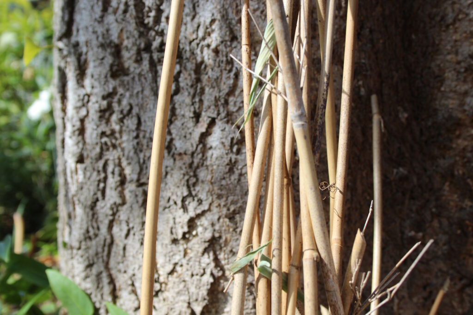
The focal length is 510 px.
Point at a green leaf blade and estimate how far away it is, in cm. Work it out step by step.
Position in the image: (247, 258)
Edge pixels: (231, 270), (272, 239)
Size in the image = sqrt((272 - 231)^2 + (270 - 239)^2) = 51 px
Real size ≈ 4.3 cm
Distance from the camera = focal length * real size / size in the image = 510 * 4.3 / 51 = 43.0 cm
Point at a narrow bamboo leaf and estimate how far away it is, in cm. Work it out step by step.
Position in the image: (260, 67)
Edge pixels: (239, 131), (271, 19)
Size in the image = sqrt((271 - 239)^2 + (131 - 19)^2) = 116 px
Real size ≈ 9.6 cm
Distance from the camera = focal length * real size / size in the image = 510 * 9.6 / 116 = 42.2 cm
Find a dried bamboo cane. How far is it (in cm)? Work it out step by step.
Position in the image: (377, 198)
Edge pixels: (375, 96), (375, 314)
Size in the image = 314 - 96 = 218 px
Real size ≈ 23.2 cm
Distance from the camera = focal length * real size / size in the image = 510 * 23.2 / 218 = 54.3 cm
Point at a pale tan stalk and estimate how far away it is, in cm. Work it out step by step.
Position in the image: (252, 207)
Edge pixels: (235, 314), (267, 102)
Size in the image = sqrt((267 - 235)^2 + (314 - 102)^2) = 214 px
Real size ≈ 18.4 cm
Distance from the camera = focal length * real size / size in the image = 510 * 18.4 / 214 = 43.9 cm
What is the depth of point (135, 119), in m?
0.631
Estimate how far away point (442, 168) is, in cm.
68.4
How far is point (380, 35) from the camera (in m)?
0.645
